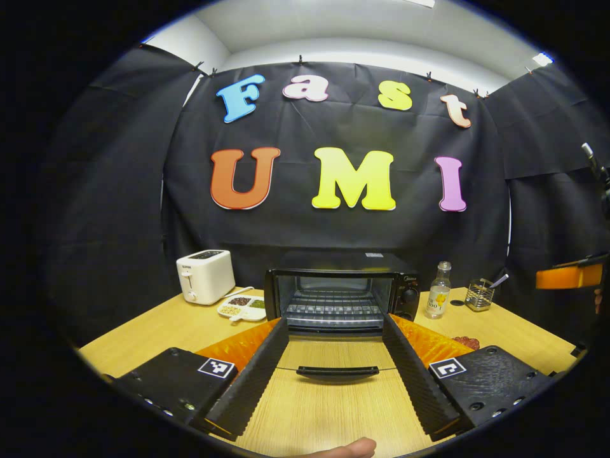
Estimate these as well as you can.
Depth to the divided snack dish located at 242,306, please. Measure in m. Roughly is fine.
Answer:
0.54m
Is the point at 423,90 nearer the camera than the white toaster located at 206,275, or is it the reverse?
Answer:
The white toaster located at 206,275
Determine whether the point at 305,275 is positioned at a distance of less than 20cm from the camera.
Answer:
Nope
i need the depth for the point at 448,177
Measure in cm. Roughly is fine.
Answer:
71cm
